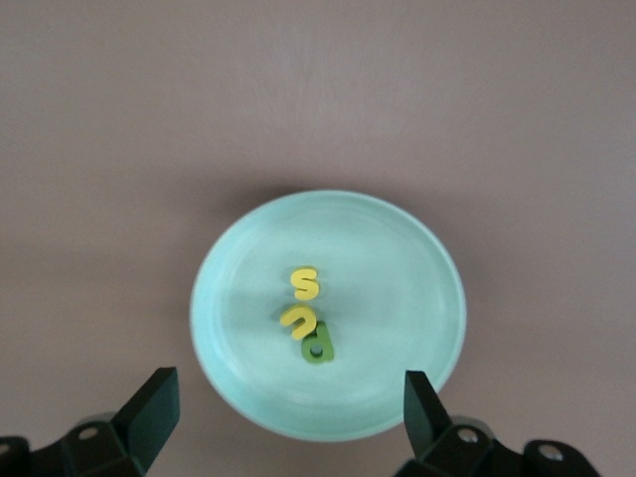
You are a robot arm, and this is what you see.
**Question:** Planning a pinch grasp on the green plate: how wide is it?
[1] 11 cm
[2] 20 cm
**Answer:** 2

**Question:** Where along the depth axis is the green plate, counting from the camera?
[1] 18 cm
[2] 29 cm
**Answer:** 2

